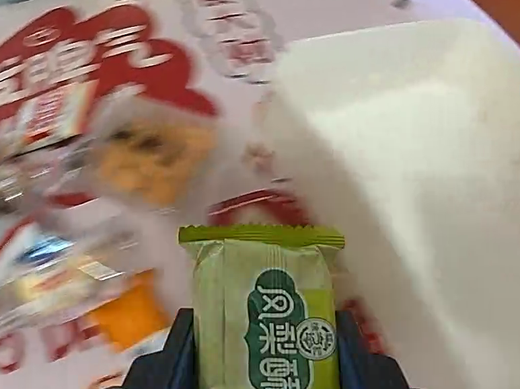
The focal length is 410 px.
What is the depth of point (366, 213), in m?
0.22
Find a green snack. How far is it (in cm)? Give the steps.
Position in the image: (262, 282)
Endpoints: (197, 343), (336, 341)
Size in pixels = √((336 − 197)² + (343 − 341)²) = 139 px
Real size ≈ 3.5 cm
Depth = focal length × real size / size in pixels = 410 × 3.5 / 139 = 10.3 cm
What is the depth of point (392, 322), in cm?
24.4
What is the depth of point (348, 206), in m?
0.24
